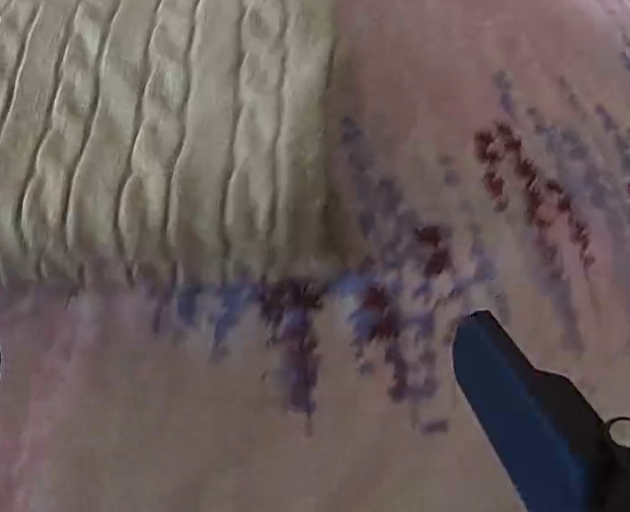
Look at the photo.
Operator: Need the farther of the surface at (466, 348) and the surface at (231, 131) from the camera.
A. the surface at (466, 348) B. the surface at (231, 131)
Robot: B. the surface at (231, 131)
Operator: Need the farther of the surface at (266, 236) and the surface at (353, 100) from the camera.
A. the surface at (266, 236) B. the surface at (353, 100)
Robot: B. the surface at (353, 100)
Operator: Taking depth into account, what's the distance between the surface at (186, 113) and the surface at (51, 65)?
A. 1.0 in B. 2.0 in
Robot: B. 2.0 in
